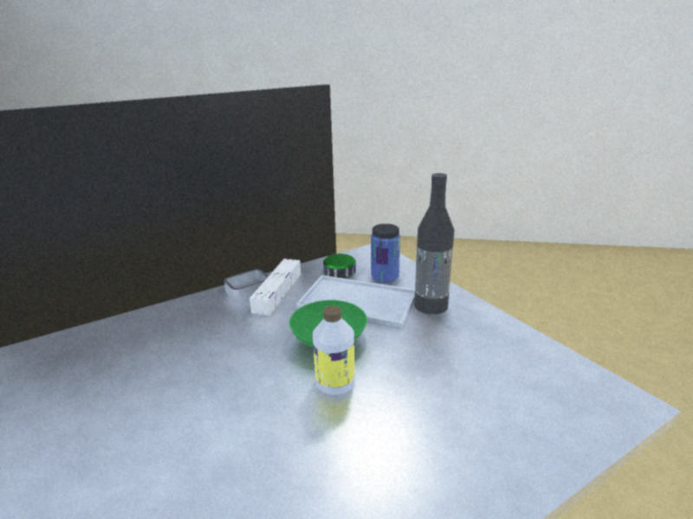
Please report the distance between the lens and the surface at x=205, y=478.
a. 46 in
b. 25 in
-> b. 25 in
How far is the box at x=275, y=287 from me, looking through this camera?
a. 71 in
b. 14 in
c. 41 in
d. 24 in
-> c. 41 in
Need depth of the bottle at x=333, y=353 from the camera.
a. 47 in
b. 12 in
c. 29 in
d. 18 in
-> c. 29 in
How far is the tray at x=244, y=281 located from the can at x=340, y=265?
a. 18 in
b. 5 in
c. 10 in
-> c. 10 in
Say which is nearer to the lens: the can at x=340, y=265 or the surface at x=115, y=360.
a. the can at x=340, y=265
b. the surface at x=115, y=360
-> b. the surface at x=115, y=360
